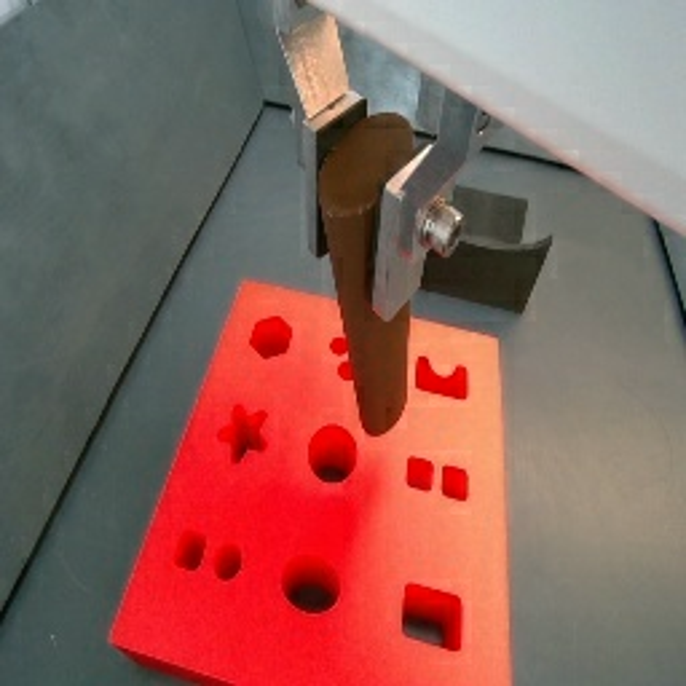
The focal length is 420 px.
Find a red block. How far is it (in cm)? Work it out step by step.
Location: (288, 545)
Endpoints: (167, 485), (502, 485)
Size in pixels = 502 - 167 = 335 px
Actual size: about 23.0 cm
Depth = focal length * actual size / size in pixels = 420 * 23.0 / 335 = 28.8 cm
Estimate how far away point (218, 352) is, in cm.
33.9
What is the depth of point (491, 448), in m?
0.305
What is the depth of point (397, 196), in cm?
11.0
